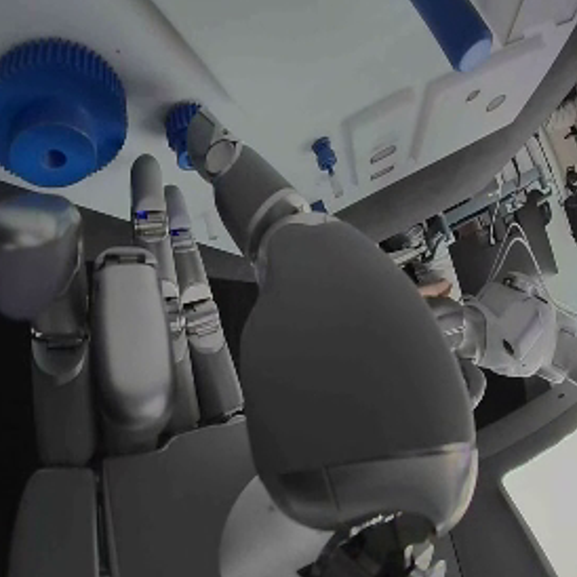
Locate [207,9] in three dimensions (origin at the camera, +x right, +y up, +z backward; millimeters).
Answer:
(-23, 69, -68)

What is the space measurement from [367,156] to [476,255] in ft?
4.570

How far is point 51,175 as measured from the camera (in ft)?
0.271

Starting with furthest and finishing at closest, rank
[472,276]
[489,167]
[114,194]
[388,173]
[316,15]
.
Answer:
[472,276] → [489,167] → [388,173] → [114,194] → [316,15]

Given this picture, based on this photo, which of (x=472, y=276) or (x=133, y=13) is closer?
(x=133, y=13)

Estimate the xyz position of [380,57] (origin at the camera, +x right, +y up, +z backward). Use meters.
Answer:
(0.053, 0.097, -0.129)

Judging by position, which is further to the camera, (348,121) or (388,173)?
(388,173)

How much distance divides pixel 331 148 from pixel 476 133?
190 mm

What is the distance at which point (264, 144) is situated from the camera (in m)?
0.166

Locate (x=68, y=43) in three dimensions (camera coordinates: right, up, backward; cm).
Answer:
(-7.0, 6.4, -6.0)

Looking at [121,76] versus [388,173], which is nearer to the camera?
[121,76]

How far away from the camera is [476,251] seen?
128.6 centimetres

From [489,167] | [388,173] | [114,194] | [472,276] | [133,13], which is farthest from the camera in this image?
[472,276]

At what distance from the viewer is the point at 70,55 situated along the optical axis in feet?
0.196

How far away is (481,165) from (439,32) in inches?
18.18

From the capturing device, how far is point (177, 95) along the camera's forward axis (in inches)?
4.15

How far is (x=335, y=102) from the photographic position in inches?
5.99

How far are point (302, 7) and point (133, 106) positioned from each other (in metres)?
0.077

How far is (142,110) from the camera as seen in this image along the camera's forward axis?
0.103m

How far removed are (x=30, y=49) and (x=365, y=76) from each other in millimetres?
158

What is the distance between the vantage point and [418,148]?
0.789 ft

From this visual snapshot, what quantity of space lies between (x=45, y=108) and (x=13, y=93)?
0.012m

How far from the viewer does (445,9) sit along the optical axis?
64 mm
